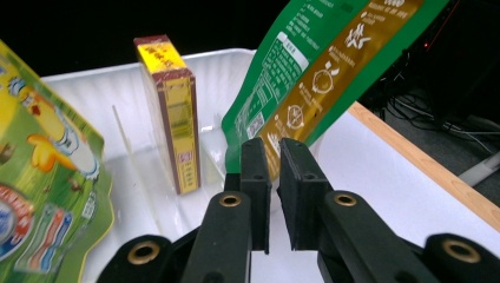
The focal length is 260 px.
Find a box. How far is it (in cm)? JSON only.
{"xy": [169, 77], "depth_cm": 15.1}
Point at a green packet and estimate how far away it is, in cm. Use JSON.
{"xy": [56, 211], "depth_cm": 15.0}
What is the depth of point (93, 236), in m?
0.180
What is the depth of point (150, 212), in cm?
22.5
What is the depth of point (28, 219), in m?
0.136
